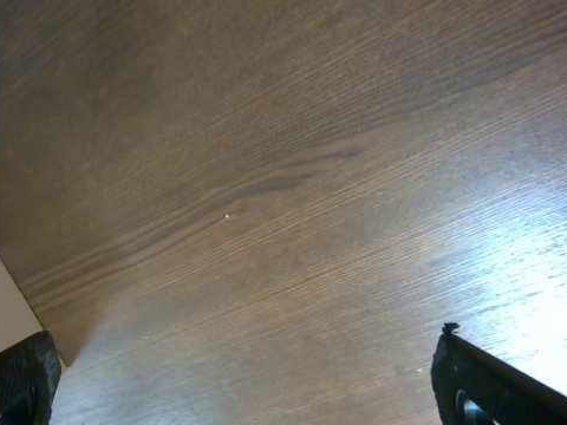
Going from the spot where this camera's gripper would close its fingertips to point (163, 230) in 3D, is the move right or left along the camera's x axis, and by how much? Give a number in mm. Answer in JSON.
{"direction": "left", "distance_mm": 91}

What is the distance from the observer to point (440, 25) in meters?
0.26

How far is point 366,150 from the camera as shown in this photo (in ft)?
0.93

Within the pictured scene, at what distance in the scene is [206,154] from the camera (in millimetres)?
294

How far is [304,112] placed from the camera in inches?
11.07

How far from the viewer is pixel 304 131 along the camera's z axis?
0.28 m

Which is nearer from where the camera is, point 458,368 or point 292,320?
point 458,368

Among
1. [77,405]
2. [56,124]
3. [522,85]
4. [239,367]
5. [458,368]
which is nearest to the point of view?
[458,368]

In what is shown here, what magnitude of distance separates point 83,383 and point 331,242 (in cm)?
28.0

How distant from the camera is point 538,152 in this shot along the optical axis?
27.4cm

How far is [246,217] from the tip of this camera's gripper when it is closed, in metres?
0.21

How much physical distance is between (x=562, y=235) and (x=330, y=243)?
0.16 metres

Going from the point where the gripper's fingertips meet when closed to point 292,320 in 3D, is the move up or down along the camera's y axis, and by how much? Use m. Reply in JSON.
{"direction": "down", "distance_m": 0.055}

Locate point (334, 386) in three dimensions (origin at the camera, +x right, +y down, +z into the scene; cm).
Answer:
(4.3, 14.8, 33.1)

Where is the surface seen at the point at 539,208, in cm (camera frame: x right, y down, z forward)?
(17.7, -0.3, 28.3)

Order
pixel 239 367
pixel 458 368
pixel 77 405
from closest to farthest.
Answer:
pixel 458 368 → pixel 239 367 → pixel 77 405

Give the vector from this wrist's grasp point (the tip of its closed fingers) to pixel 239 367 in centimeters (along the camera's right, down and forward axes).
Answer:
(-3.0, 10.3, 24.2)

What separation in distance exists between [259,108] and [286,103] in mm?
20

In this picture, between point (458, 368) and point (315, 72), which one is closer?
point (458, 368)

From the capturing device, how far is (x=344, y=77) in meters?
0.27

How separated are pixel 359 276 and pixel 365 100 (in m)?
0.13

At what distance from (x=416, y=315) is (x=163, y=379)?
230mm

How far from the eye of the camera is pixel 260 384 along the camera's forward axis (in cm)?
33.8

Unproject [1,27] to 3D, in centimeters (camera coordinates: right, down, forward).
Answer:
(-22.7, -14.9, 28.5)

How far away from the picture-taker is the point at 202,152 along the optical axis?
29.4 cm

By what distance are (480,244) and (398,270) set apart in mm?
60

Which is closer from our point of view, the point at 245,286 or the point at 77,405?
the point at 245,286
